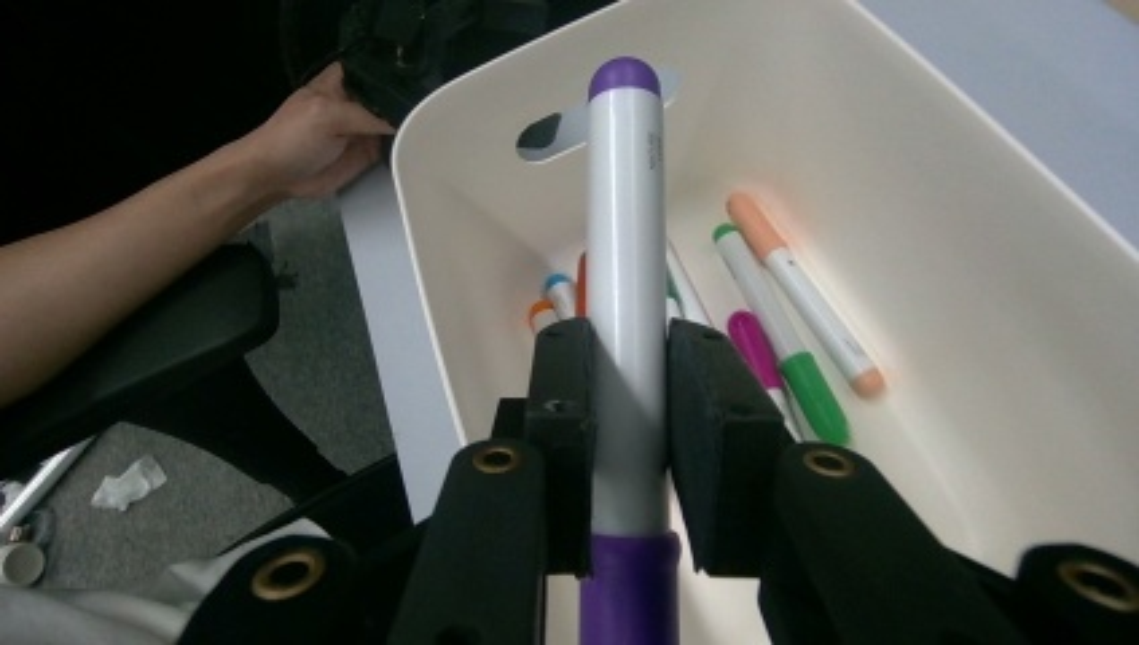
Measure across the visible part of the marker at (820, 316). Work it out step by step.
Physical size: about 13.3 cm
Edges: (731, 194), (877, 394)
Size in pixels = sqrt((877 - 731)^2 + (394 - 194)^2) = 248 px
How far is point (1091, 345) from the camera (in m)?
0.174
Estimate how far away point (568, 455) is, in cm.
7.3
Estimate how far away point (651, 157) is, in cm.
10.2
